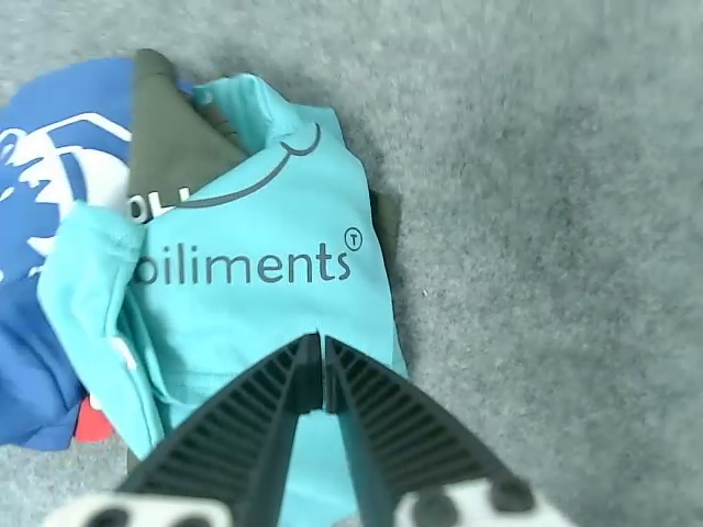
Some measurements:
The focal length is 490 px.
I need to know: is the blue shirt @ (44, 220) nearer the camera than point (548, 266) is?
Yes

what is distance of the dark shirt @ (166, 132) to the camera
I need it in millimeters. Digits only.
218

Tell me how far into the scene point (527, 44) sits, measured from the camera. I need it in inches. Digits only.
10.9

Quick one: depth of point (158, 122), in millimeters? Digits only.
218

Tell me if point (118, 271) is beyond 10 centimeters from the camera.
Yes

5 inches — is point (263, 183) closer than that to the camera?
No

